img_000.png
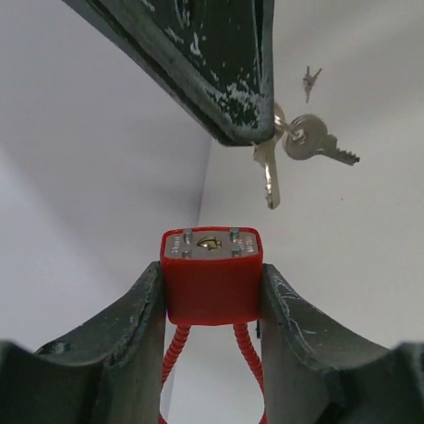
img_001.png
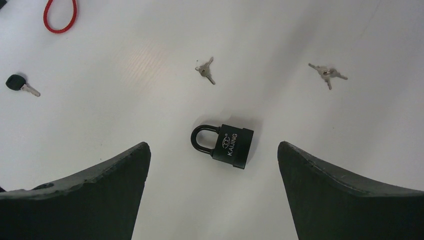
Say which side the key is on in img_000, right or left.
right
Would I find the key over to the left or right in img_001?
left
